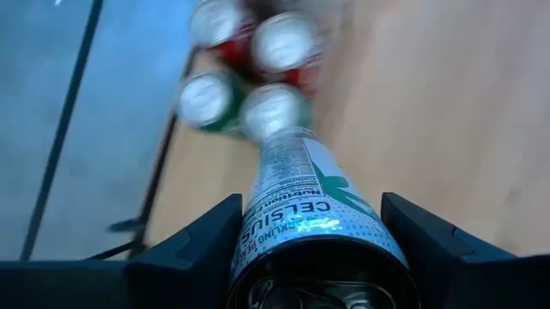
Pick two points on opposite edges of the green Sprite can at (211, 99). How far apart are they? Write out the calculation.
Actual size ≈ 5.9 cm
Opposite edges: (207, 130), (216, 72)
Apparent size = √((216 - 207)² + (130 - 72)²) = 59 px
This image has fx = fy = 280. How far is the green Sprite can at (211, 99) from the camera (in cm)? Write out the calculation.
Distance from the camera = focal length × actual size / apparent size = 280 × 5.9 / 59 = 28.0 cm
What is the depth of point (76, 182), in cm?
153.9
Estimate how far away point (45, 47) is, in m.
1.618
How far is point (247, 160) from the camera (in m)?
0.398
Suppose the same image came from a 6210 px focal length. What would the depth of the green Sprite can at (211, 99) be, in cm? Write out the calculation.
Distance from the camera = focal length × actual size / apparent size = 6210 × 5.9 / 59 = 621.0 cm
